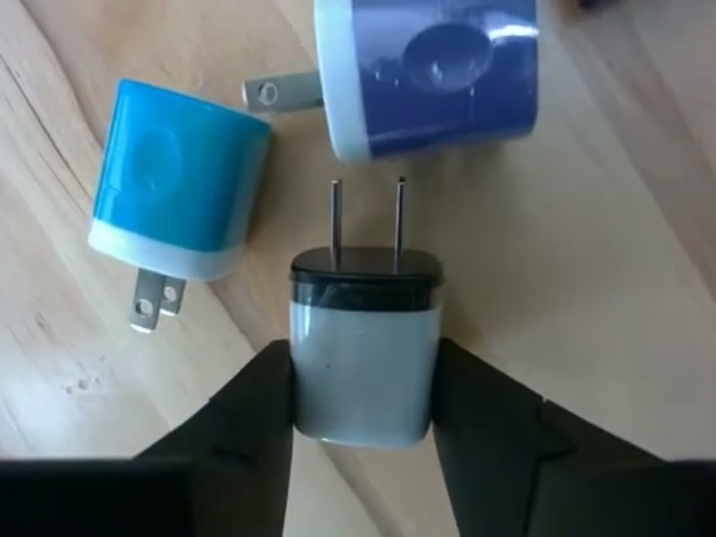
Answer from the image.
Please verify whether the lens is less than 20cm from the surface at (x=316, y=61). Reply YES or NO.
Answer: YES
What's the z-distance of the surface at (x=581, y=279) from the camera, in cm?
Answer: 10cm
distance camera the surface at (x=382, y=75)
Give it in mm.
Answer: 73mm
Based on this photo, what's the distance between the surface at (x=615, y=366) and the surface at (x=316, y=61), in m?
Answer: 0.09m
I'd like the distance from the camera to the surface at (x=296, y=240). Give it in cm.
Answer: 11cm
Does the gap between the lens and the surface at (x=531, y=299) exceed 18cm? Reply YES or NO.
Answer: NO
